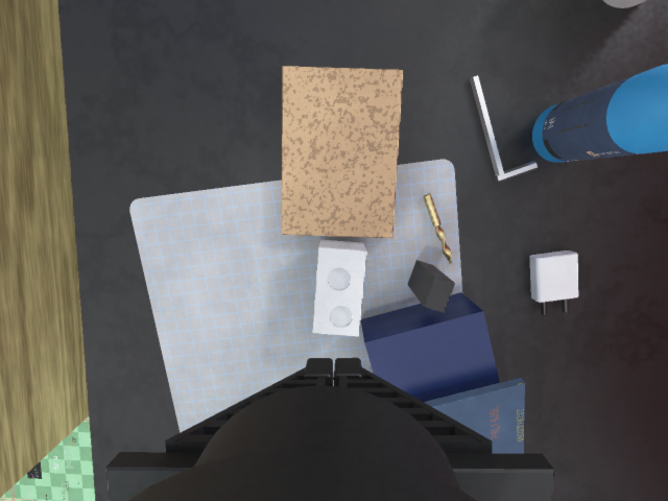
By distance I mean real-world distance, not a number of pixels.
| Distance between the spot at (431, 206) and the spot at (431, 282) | 3 inches |
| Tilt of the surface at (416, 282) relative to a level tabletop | 90° |
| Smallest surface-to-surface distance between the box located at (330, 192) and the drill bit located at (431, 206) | 1 inch |
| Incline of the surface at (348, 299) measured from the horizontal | 0° |
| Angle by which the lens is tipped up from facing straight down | 10° |
